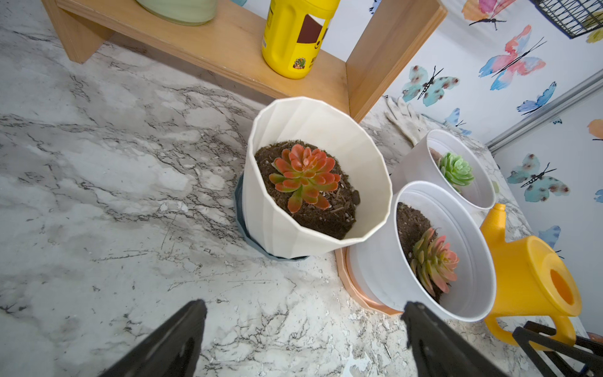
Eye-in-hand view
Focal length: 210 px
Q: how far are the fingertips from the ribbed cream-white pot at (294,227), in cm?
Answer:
Approximately 5.7 centimeters
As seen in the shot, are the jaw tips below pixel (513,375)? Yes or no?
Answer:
No
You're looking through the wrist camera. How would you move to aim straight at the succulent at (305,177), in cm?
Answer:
0.1 centimeters to the right, then 1.5 centimeters up
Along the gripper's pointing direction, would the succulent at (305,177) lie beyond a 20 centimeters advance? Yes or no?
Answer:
No
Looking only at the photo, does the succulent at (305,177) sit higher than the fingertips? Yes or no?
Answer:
Yes
